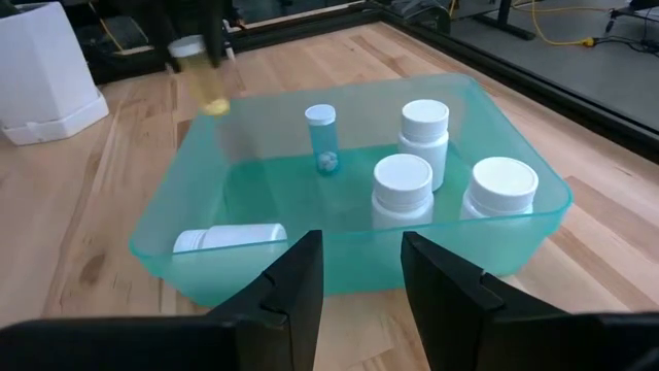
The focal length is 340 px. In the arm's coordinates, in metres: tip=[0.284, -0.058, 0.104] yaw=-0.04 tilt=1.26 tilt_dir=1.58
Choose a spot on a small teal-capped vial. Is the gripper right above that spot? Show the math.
Small teal-capped vial: at (320, 134)
Going straight down, the gripper lands: below the picture
Gap right in the picture ~ -0.031 m
Gap up in the picture ~ 0.179 m
Picture right, in the arm's axes = (cos(yaw), sin(yaw)) = (cos(-0.04), sin(-0.04)) = (0.999, -0.040)
Picture up, in the arm's axes = (-sin(yaw), cos(yaw)) = (0.040, 0.999)
Move = gap right * picture right + gap up * picture up = -0.031 * (0.999, -0.040) + 0.179 * (0.040, 0.999) = (-0.024, 0.180) m
Goal = tip + move = (0.284, -0.058) + (-0.024, 0.180) = (0.260, 0.122) m
Length of the move = sqrt((-0.024)**2 + 0.180**2) = 0.182 m
Lined up (within 0.02 m)? 0.182 >= 0.02, so no
